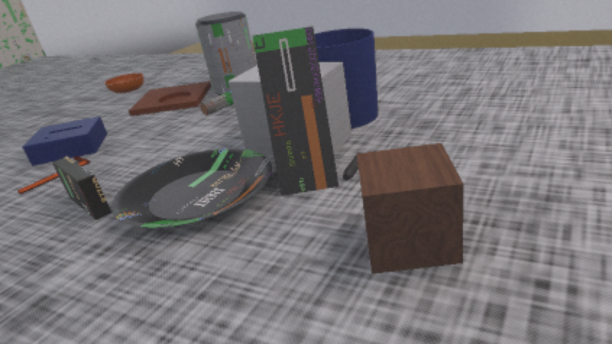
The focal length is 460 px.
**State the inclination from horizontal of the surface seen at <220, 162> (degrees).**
23

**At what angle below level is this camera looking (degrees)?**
26

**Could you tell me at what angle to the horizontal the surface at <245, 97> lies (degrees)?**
90

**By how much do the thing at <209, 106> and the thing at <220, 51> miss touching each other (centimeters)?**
2

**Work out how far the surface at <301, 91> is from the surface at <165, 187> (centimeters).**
17

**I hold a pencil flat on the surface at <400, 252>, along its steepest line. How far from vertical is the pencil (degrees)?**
0

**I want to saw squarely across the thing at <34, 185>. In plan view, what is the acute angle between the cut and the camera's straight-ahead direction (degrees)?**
51

